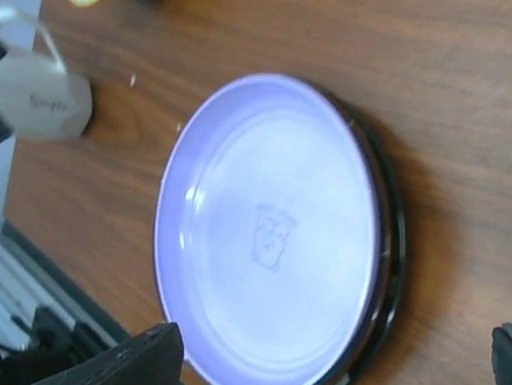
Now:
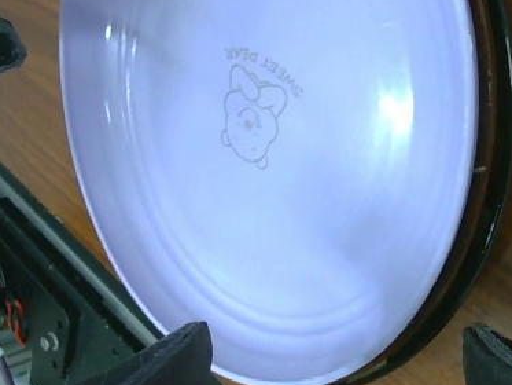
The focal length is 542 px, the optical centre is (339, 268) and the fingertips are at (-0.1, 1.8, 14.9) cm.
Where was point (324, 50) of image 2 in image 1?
[310, 202]
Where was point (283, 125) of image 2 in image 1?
[287, 245]
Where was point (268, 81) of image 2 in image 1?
[279, 221]
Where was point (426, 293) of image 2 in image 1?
[362, 318]
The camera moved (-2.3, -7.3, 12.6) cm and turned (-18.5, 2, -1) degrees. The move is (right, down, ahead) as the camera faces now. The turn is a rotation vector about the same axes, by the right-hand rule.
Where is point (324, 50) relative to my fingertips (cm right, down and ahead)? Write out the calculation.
Same point in image 1: (310, 202)
Lens distortion: small
Without the rotation = (310, 202) rotated by (18.5, -2, 1) degrees = (290, 9)
Parallax in y = 9 - 50 = -41 px
Pixels from centre = 9 - 268 = -259 px
Depth = (focal length * move down - pixels from centre * move ahead) / parallax = (542 * (-7.3) - (-259) * 12.6) / (-41) = (-3956.6 - (-3263.4)) / (-41) = -693.2 / (-41) = 16.9 cm
Right of the camera = (x - centre x) * depth / focal length = (324 - 339) * 16.9 / 542 = -0.5 cm
Down from the camera = (y - centre y) * depth / focal length = (50 - 268) * 16.9 / 542 = -6.8 cm
From the fingertips = (right, down, depth) - fingertips = (-0.5, -6.8, 16.9) - (-0.1, 1.8, 14.9) = (-0.4, -8.6, 2.0) cm
Between the fingers? no
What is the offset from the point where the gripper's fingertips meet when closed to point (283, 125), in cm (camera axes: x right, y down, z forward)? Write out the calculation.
Same point in image 1: (287, 245)
Lens distortion: small
Without the rotation = (287, 245) rotated by (18.5, -2, 1) degrees = (265, 59)
Parallax in y = 59 - 125 = -66 px
Pixels from centre = 59 - 268 = -209 px
Depth = (focal length * move down - pixels from centre * move ahead) / parallax = (542 * (-7.3) - (-209) * 12.6) / (-66) = (-3956.6 - (-2633.4)) / (-66) = -1323.2 / (-66) = 20.0 cm
Right of the camera = (x - centre x) * depth / focal length = (283 - 339) * 20.0 / 542 = -2.1 cm
Down from the camera = (y - centre y) * depth / focal length = (125 - 268) * 20.0 / 542 = -5.3 cm
From the fingertips = (right, down, depth) - fingertips = (-2.1, -5.3, 20.0) - (-0.1, 1.8, 14.9) = (-2.0, -7.1, 5.1) cm
Between the fingers? no
